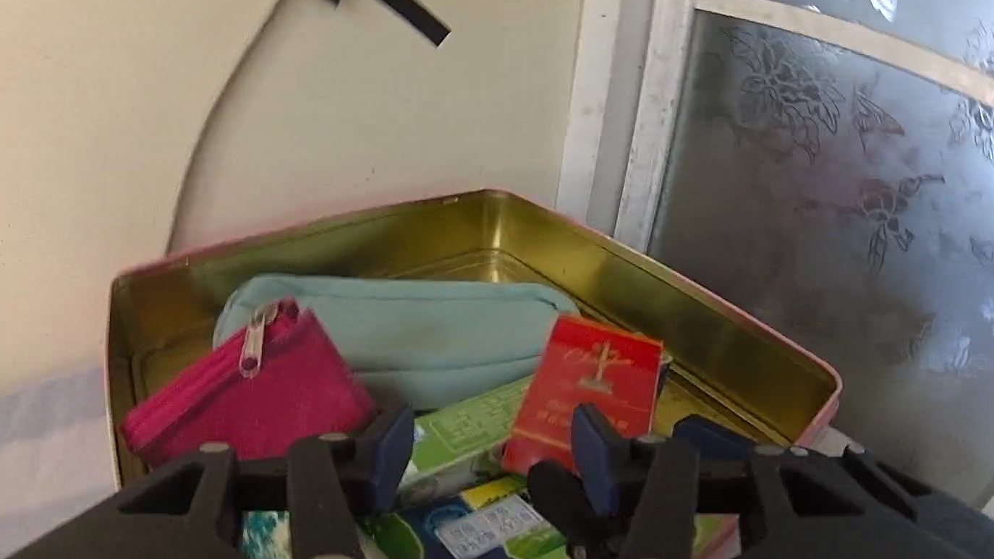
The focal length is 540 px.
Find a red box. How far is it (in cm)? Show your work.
Position in the image: (591, 381)
Opposite edges: (528, 389), (650, 427)
Size in the image = √((650 - 528)² + (427 - 389)²) = 128 px
Physical size ≈ 5.2 cm
Distance from the camera = focal length · physical size / size in the image = 540 · 5.2 / 128 = 21.9 cm
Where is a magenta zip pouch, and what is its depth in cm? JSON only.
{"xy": [251, 395], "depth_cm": 19.9}
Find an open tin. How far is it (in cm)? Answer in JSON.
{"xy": [697, 320], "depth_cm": 30.0}
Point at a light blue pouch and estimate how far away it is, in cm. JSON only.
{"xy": [417, 330], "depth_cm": 30.5}
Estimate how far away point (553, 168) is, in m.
0.511
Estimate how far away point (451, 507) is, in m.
0.201
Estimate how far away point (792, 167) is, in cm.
38.4
